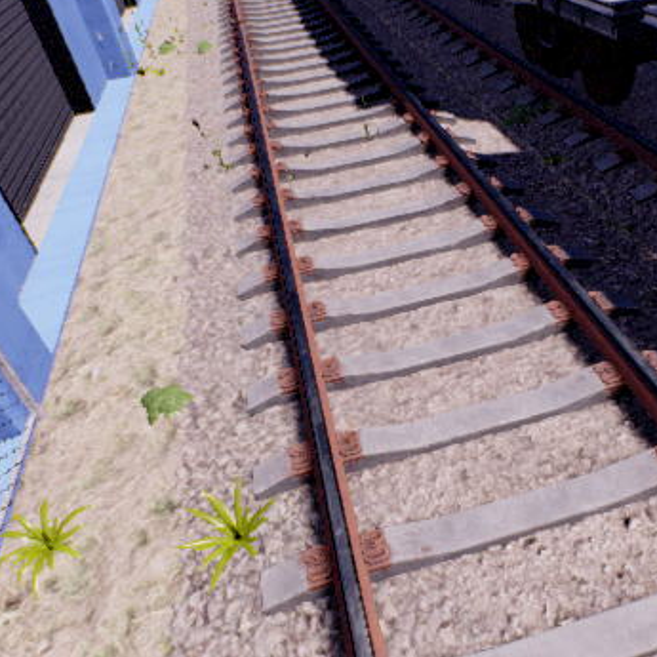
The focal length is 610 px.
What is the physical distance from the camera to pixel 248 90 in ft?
31.8

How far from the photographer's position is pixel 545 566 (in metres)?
3.05

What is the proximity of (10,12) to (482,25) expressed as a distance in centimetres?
790

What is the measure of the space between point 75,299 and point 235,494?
11.5ft

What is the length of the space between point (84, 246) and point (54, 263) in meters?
0.38

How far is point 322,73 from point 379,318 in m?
7.03

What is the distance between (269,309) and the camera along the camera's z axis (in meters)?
5.45

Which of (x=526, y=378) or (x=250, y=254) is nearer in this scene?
(x=526, y=378)

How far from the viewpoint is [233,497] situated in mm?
3953

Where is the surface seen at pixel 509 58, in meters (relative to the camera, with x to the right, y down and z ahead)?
(2.87, -4.23, 9.40)

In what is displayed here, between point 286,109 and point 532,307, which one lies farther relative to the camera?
point 286,109

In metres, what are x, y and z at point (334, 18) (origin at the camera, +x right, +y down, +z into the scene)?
(0.22, -6.66, 13.53)

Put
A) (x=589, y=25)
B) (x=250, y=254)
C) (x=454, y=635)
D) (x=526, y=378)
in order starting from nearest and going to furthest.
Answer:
(x=454, y=635) < (x=526, y=378) < (x=250, y=254) < (x=589, y=25)

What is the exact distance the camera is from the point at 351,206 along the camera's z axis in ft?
22.2

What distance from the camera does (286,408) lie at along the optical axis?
14.5 ft

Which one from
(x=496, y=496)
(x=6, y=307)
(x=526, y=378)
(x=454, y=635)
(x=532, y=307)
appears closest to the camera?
(x=454, y=635)

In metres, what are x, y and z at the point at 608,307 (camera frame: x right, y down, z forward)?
(2.14, -0.16, 4.38)

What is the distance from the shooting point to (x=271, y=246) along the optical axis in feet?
20.6

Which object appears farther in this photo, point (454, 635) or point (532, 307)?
point (532, 307)

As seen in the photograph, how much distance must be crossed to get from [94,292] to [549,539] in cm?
502

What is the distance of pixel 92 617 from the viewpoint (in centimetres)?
356

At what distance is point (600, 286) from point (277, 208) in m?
3.22

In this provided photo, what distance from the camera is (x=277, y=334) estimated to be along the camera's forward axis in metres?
5.02
